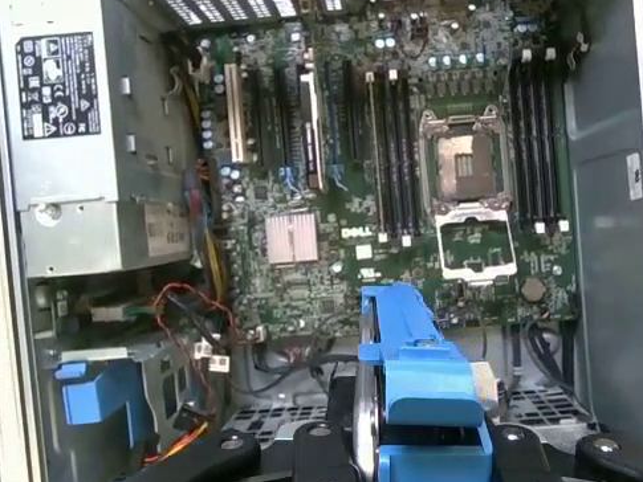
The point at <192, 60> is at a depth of 441 mm.
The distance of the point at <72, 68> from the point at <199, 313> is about 198 mm.
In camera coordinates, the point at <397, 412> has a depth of 102 mm.
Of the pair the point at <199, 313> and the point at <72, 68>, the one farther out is the point at <199, 313>.
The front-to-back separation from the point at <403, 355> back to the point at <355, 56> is 349 mm.
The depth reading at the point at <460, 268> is 460 mm.
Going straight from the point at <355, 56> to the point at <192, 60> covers 139 mm.
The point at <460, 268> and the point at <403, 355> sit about 360 mm from each other.
